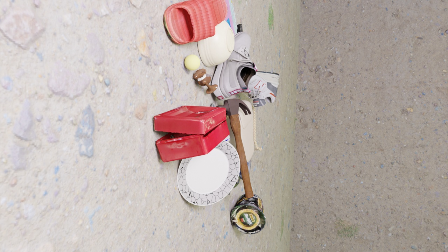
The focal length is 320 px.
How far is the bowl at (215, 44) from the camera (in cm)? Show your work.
Opposite edges: (201, 60), (233, 32)
Actual size ~ 12.5 cm
Size in the image = sqrt((233 - 201)**2 + (60 - 32)**2) = 43 px
Distance from the camera = focal length * actual size / size in the image = 320 * 12.5 / 43 = 93.0 cm
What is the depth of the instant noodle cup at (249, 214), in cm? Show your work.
Opposite edges: (244, 194), (244, 233)
Actual size ~ 15.5 cm
Size in the image = 233 - 194 = 39 px
Distance from the camera = focal length * actual size / size in the image = 320 * 15.5 / 39 = 127.2 cm
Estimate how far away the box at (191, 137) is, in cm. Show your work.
Opposite edges: (154, 130), (228, 130)
Actual size ~ 17.2 cm
Size in the image = 228 - 154 = 74 px
Distance from the camera = focal length * actual size / size in the image = 320 * 17.2 / 74 = 74.4 cm
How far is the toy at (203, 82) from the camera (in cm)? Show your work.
Opposite edges: (196, 70), (214, 91)
Actual size ~ 7.7 cm
Size in the image = sqrt((214 - 196)**2 + (91 - 70)**2) = 28 px
Distance from the camera = focal length * actual size / size in the image = 320 * 7.7 / 28 = 88.0 cm
